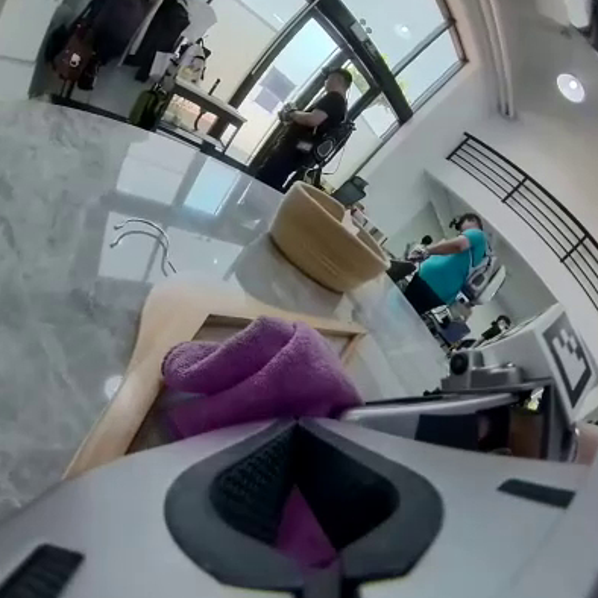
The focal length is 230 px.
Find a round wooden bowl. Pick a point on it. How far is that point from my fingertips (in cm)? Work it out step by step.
Where the fingertips would meet: at (306, 409), depth ≈ 11.0 cm
Round wooden bowl: at (308, 231), depth ≈ 30.4 cm
Ahead = object depth - fingertip depth = 30.4 - 11.0 = 19.4 cm
Right of the fingertips ≈ 1.7 cm
Down from the fingertips ≈ -15.2 cm
Distance = √(ahead² + right² + down²) = √(19.4² + 1.7² + (-15.2)²) = 24.7 cm
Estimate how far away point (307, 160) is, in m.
1.57
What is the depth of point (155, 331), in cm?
12.6
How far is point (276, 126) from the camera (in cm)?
272.3
